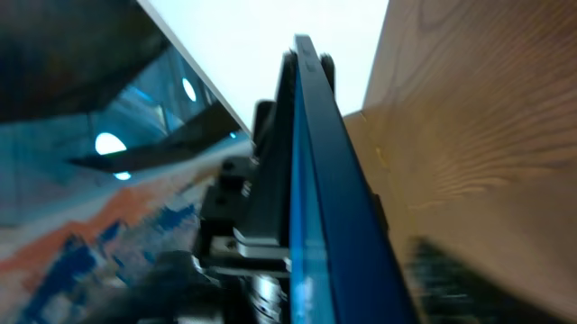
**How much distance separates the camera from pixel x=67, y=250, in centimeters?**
89.7 centimeters.

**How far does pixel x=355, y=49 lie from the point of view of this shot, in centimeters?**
62.7 centimeters.

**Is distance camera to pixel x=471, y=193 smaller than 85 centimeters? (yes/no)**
Yes.

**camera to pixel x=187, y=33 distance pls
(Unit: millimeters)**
453 millimeters.

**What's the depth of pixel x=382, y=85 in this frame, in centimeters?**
70.2 centimeters.

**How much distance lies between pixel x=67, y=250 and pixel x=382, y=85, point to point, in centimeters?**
103.9 centimeters.

